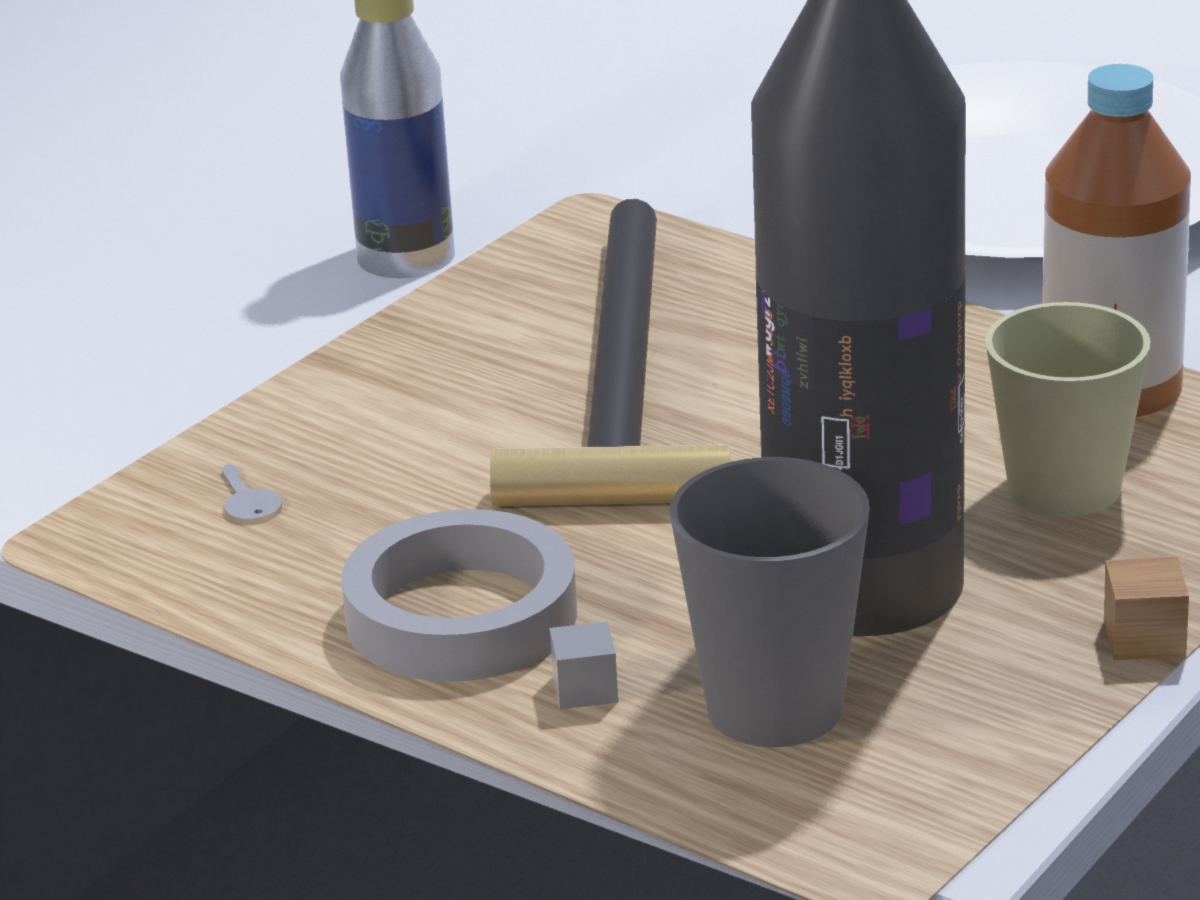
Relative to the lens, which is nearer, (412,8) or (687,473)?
(687,473)

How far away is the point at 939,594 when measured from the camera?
4.934 feet

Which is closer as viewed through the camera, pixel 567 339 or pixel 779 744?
pixel 779 744

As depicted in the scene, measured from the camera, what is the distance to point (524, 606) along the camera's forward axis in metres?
1.489

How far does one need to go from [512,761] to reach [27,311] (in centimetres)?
49.6

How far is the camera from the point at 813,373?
1.441 m

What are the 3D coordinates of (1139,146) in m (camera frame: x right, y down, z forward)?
(0.248, -0.140, 1.595)

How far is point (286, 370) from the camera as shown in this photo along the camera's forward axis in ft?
5.680

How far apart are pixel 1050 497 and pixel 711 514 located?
206 millimetres

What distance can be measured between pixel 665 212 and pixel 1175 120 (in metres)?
0.285

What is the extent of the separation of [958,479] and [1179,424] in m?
0.196

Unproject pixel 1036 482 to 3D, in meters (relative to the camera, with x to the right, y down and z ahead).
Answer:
(0.198, 0.015, 1.569)

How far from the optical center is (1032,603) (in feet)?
4.973

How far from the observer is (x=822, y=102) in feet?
4.544

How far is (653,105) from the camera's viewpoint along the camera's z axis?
1.984 metres

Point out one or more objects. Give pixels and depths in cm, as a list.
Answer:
- key (249, 500): 161.8 cm
- bottle (396, 144): 177.5 cm

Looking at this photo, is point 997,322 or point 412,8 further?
point 412,8

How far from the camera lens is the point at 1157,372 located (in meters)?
1.642
